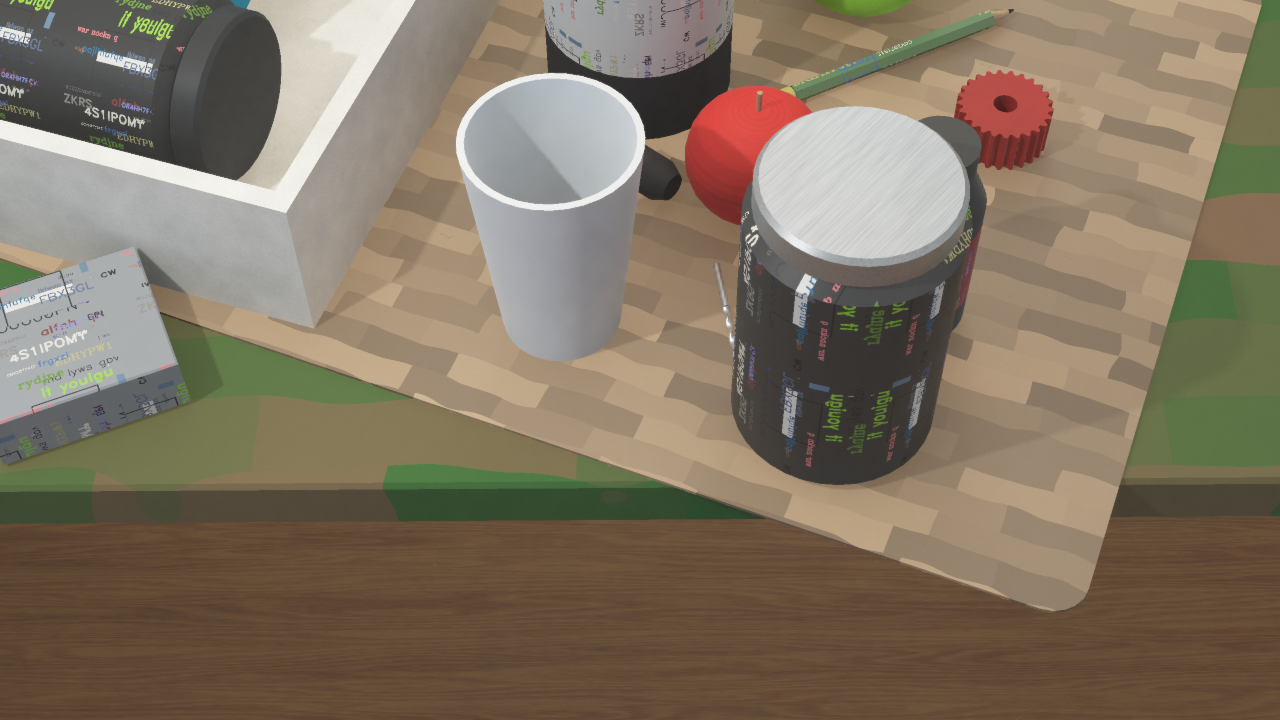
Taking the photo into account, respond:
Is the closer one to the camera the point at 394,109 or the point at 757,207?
the point at 757,207

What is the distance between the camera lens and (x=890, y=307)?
2.089 feet

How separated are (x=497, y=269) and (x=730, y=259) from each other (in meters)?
0.12

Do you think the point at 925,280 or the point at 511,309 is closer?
the point at 925,280

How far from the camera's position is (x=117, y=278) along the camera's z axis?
0.77 meters

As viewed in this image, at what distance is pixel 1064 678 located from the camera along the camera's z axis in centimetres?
144.1

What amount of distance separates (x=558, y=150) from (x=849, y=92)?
18.4 centimetres

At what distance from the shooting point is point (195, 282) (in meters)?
0.79

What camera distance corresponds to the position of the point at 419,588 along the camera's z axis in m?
1.50

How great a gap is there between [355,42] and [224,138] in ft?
0.38

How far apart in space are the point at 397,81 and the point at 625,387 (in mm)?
173

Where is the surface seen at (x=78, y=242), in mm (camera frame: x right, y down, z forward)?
(-246, -51, 792)

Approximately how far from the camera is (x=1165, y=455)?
743mm

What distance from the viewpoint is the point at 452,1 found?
84.3 centimetres

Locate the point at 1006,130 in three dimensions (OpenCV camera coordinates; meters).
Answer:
(0.166, -0.104, 0.823)

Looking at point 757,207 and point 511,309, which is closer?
point 757,207

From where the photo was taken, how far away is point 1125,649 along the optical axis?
1.46 meters
